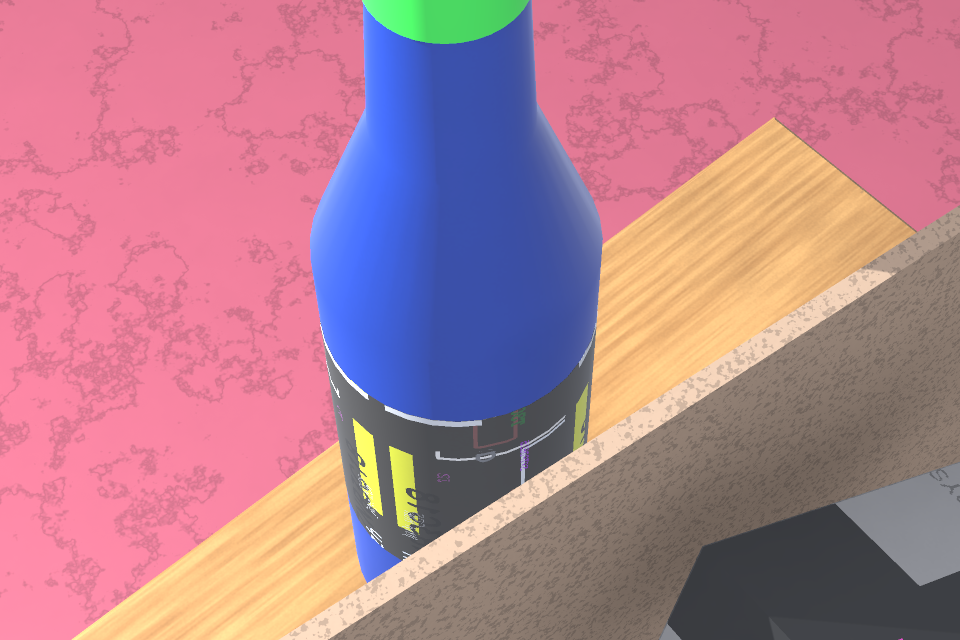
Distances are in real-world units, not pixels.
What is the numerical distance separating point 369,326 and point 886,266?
0.100 metres

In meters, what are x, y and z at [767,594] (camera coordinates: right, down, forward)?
(0.050, 0.048, 0.312)

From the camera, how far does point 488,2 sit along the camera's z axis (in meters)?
0.289

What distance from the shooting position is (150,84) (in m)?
1.805

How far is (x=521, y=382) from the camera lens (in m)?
0.362

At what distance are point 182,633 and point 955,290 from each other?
0.741ft

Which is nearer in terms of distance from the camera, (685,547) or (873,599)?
(873,599)

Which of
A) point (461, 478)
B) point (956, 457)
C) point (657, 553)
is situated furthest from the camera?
point (956, 457)

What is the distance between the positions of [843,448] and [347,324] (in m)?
0.109

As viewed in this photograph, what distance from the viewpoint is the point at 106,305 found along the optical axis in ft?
5.447

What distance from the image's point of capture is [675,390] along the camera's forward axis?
30.9 centimetres

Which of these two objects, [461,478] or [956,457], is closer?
[461,478]

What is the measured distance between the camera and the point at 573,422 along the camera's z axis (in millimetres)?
397

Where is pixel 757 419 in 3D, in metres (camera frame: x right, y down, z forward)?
(0.052, 0.019, 0.333)

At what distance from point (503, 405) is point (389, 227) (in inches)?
2.05

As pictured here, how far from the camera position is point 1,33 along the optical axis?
1.845 meters

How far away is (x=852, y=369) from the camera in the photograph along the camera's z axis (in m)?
0.345

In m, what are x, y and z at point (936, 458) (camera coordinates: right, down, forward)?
(0.110, 0.033, 0.430)

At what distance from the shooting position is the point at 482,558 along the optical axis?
30.0 centimetres

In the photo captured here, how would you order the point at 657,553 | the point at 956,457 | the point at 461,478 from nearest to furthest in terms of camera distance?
1. the point at 657,553
2. the point at 461,478
3. the point at 956,457

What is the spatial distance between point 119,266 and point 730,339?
1240 mm

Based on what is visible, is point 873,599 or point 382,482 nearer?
point 873,599

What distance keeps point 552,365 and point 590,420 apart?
13.9cm
